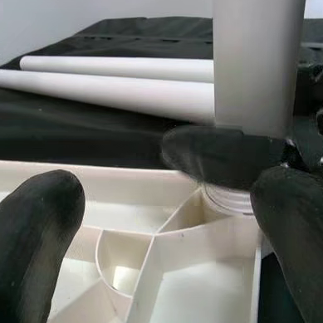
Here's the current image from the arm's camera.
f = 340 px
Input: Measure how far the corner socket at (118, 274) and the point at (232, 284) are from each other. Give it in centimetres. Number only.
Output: 6.4
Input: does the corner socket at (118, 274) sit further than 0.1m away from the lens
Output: Yes.
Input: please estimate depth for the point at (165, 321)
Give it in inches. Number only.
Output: 6.8
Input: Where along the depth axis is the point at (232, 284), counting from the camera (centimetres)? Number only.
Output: 18.4
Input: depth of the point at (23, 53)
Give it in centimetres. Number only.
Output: 57.4
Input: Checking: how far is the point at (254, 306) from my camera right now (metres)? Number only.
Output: 0.167
